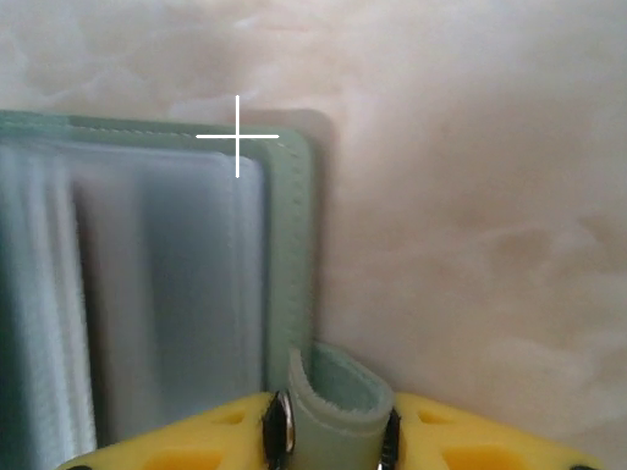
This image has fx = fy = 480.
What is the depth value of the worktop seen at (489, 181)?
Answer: 7.5 centimetres
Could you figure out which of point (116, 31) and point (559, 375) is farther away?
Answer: point (116, 31)
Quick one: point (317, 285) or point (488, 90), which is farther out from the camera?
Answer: point (317, 285)
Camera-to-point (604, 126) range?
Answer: 6.6 centimetres
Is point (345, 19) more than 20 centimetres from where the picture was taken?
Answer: no
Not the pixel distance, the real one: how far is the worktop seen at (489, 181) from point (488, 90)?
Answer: 1.4 centimetres
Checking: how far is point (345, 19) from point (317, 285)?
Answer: 4.7 centimetres
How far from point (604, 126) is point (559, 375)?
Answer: 4.0 centimetres
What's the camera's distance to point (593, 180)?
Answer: 6.8 centimetres
